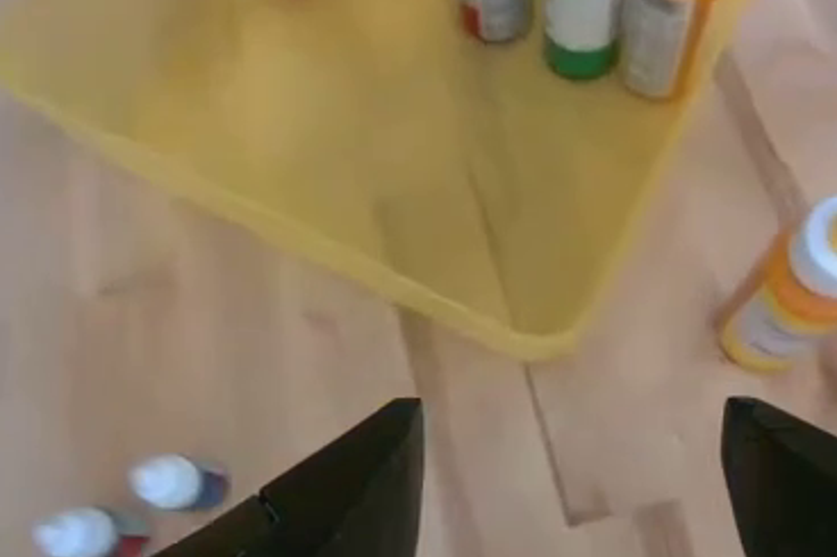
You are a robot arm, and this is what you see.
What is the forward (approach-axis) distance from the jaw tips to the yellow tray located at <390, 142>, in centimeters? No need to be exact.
about 24cm
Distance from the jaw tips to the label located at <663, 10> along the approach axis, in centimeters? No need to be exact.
about 20cm
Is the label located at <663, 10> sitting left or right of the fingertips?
right
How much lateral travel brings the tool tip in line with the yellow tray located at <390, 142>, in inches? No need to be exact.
left 3in
